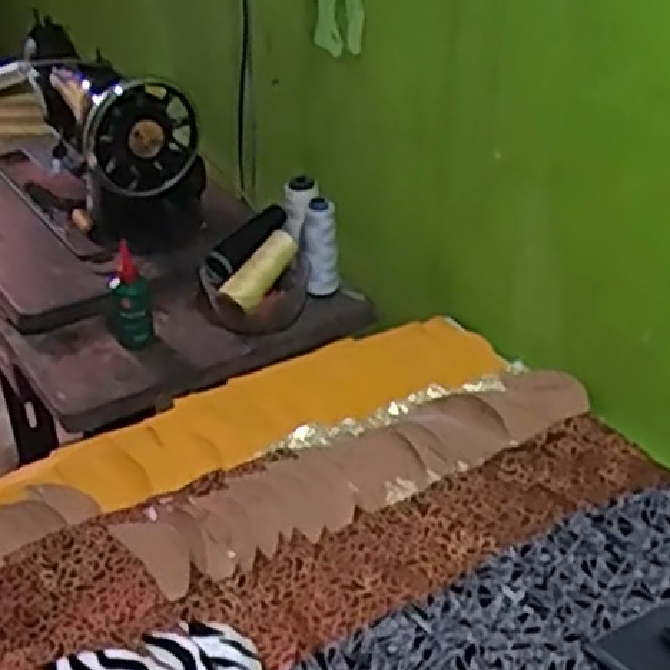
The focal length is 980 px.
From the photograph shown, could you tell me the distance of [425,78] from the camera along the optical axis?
3.521 feet

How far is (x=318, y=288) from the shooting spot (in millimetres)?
1159

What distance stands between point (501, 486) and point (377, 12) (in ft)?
1.80

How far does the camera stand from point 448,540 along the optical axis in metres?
0.82

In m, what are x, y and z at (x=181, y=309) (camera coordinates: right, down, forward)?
(-0.184, -0.030, 1.159)

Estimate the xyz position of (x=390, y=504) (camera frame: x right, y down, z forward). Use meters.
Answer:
(0.048, 0.148, 0.852)

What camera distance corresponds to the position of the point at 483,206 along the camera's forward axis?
103.6 centimetres

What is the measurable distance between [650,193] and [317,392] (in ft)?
1.21

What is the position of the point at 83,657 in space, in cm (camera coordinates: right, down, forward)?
(-18.8, 24.2, 71.0)

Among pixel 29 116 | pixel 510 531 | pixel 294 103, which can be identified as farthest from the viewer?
pixel 29 116

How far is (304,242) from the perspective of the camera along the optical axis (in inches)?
45.50

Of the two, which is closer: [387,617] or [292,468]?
[387,617]

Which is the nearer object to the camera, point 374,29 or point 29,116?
point 374,29

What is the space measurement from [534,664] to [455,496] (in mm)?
188

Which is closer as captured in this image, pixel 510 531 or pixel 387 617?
pixel 387 617

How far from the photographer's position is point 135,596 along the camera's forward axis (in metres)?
0.77

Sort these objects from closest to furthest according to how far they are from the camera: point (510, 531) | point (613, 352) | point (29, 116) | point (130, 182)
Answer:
point (510, 531), point (613, 352), point (130, 182), point (29, 116)

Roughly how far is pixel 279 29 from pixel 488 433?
2.101 feet

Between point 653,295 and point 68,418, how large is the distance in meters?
0.58

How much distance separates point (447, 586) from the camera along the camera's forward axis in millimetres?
771

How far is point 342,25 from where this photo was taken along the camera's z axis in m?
1.15

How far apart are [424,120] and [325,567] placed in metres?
0.53

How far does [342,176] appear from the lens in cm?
124.6
